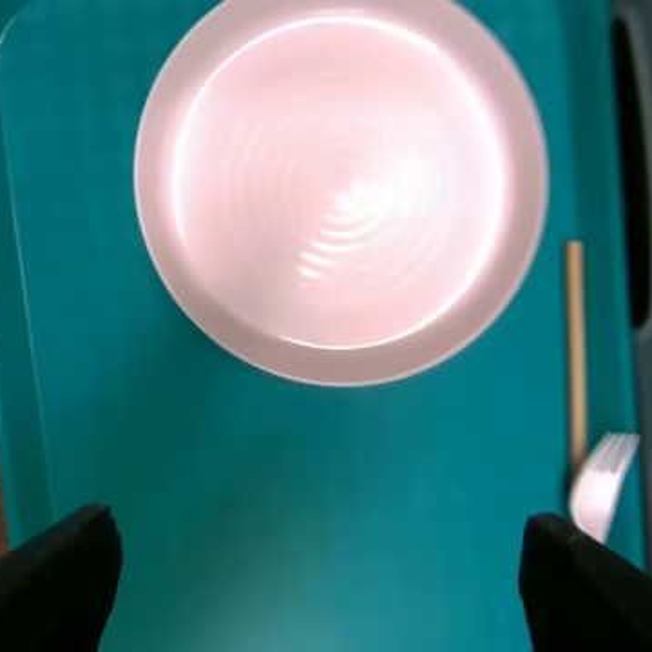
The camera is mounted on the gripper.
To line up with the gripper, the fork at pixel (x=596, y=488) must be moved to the left in this image.
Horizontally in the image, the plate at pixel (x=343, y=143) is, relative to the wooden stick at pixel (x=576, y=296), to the left.
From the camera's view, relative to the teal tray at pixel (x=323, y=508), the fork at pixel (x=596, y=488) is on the right.
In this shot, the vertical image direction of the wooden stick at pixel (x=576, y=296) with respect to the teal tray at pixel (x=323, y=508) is up.
